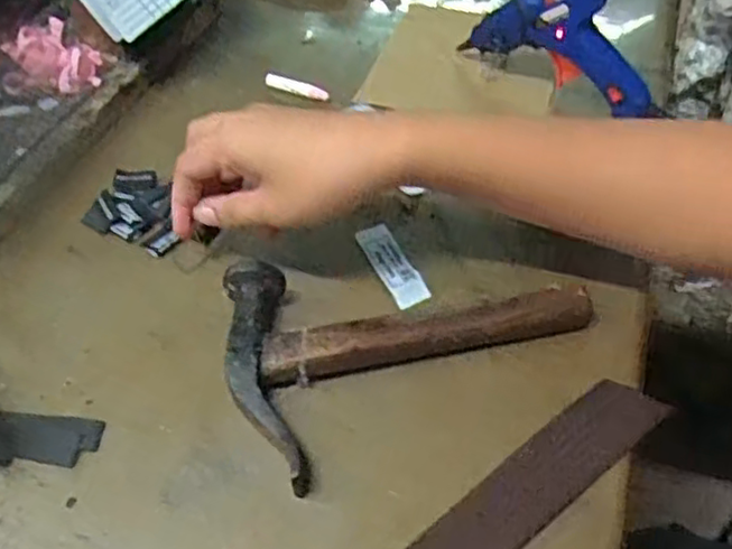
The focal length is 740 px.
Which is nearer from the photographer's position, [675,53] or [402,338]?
[402,338]

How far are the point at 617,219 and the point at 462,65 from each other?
254 millimetres

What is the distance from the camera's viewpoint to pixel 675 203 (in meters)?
0.33

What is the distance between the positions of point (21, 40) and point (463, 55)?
1.048ft

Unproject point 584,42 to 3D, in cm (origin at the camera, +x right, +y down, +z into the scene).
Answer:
(14.2, -15.1, 47.4)

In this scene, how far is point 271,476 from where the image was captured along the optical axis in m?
0.34

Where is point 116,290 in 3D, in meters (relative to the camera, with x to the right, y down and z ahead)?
(-0.140, 0.009, 0.423)

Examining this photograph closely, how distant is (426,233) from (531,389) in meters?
0.12

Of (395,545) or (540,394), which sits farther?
(540,394)

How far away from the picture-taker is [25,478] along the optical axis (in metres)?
0.35

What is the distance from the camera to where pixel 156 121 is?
519 millimetres

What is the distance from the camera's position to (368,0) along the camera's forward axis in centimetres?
62.5

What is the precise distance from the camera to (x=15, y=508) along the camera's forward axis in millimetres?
339

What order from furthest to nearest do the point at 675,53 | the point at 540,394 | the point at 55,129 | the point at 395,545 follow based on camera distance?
the point at 675,53
the point at 55,129
the point at 540,394
the point at 395,545

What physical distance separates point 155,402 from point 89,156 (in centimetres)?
19.6

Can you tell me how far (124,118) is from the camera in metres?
0.51

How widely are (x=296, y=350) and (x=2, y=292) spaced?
0.18 metres

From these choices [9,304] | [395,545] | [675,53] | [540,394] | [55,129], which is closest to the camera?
[395,545]

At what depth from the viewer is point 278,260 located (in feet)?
1.42

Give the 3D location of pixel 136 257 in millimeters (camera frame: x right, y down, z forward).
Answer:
(-133, -10, 437)

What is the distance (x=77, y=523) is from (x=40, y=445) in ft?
0.15

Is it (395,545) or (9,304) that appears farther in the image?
(9,304)

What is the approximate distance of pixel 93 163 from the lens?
48.6 centimetres
